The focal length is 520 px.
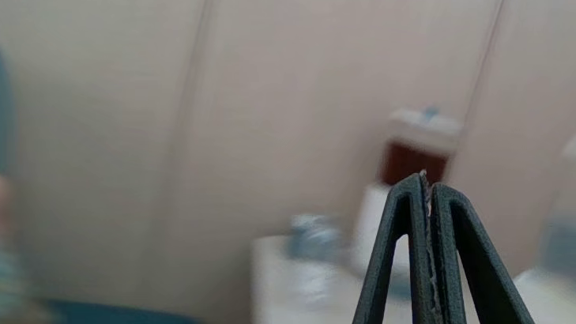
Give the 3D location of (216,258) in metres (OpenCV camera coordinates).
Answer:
(-0.206, 0.289, 1.553)

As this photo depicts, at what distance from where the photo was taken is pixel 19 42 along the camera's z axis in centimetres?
138.2

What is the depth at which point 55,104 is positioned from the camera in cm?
142.2

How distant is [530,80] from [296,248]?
87.7 cm

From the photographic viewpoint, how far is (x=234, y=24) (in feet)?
4.717

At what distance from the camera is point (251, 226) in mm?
1549

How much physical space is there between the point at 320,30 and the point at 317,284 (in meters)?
0.748

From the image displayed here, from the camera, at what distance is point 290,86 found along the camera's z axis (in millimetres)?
1487

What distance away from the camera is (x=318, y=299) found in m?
1.026

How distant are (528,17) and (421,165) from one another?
0.603m

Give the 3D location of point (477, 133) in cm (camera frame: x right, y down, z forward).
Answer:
(58.1, -9.1, 152.6)

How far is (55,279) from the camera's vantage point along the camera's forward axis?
1516 mm

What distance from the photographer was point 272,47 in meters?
1.461

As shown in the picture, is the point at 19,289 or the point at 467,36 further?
the point at 467,36

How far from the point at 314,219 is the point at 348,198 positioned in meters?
0.152

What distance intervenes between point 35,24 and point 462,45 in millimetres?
1119

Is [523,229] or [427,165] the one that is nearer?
[427,165]

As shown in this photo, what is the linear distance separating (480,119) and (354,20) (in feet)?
1.562

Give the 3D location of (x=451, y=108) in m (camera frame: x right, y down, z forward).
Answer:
(0.502, -0.166, 1.546)

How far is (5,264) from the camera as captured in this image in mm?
1187
